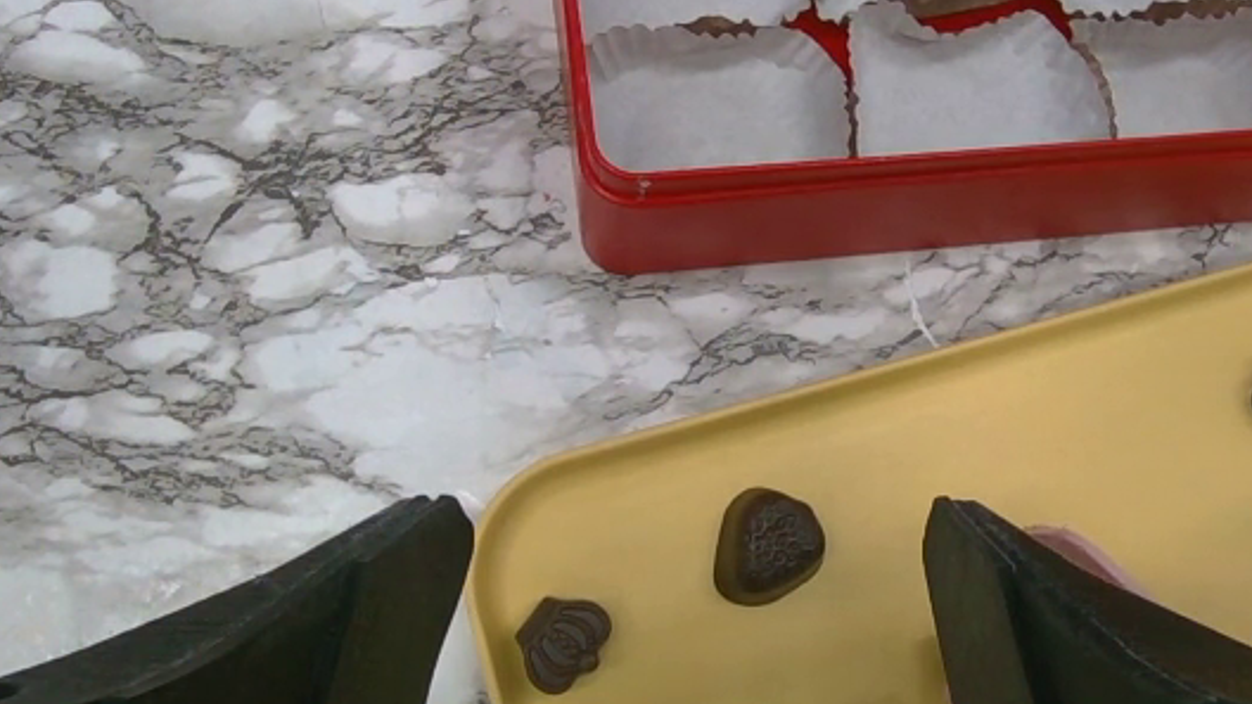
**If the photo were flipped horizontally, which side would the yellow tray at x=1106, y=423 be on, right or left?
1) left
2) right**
1

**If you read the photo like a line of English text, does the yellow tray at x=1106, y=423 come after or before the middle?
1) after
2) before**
1

